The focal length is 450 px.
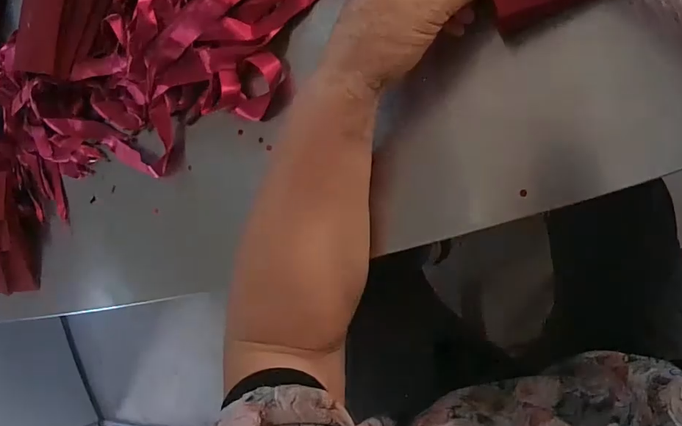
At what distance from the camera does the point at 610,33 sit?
0.846ft

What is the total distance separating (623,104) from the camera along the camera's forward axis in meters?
0.27

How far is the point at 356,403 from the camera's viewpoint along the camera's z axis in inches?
28.71

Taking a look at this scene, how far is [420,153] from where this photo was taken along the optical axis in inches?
12.79

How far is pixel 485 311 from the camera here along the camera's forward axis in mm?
973

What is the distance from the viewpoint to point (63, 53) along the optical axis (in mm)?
430

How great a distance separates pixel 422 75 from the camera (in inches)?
12.99

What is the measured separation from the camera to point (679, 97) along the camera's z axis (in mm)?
248

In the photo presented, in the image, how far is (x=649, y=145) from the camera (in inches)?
10.34
